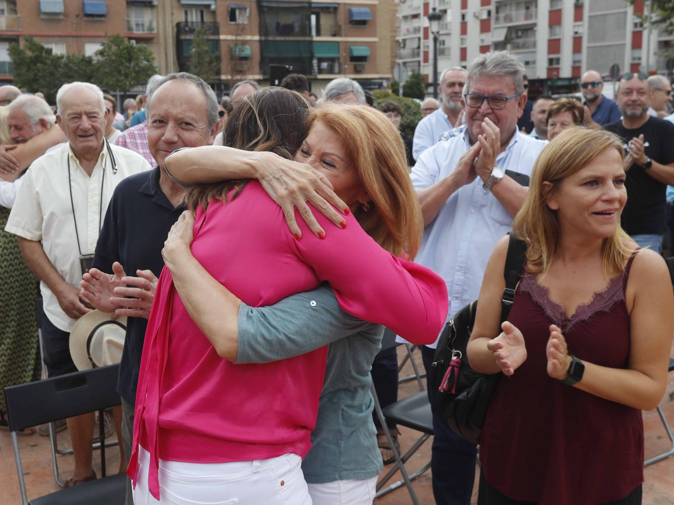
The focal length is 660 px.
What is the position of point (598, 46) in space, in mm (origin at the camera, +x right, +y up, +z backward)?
(19818, 15660, -50290)

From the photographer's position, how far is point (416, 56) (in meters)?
69.4

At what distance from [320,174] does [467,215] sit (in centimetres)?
158

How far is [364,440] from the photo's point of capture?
5.08 feet

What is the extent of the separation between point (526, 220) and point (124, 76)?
111 feet

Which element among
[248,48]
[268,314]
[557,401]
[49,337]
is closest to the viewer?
[268,314]

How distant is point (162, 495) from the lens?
4.54 ft

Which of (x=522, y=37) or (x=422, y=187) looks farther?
(x=522, y=37)

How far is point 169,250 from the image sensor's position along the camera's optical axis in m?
1.41

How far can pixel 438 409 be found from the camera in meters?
2.34

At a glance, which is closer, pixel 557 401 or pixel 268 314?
pixel 268 314

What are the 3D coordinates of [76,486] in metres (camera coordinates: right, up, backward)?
(-0.99, -0.89, -2.50)

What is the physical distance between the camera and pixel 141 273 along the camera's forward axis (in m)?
2.02

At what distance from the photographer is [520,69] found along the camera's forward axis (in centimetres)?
285

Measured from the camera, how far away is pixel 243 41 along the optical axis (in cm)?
4060

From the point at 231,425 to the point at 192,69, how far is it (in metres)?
36.6

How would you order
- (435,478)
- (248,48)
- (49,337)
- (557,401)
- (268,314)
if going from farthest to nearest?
(248,48) > (49,337) > (435,478) > (557,401) > (268,314)

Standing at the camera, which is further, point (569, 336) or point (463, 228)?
point (463, 228)

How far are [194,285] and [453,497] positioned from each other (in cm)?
183

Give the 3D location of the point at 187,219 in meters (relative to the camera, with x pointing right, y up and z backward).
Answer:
(-0.34, 0.07, -1.50)

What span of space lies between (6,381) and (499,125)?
322 cm

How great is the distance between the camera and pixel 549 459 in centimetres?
198

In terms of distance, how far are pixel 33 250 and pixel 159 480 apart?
2258 mm
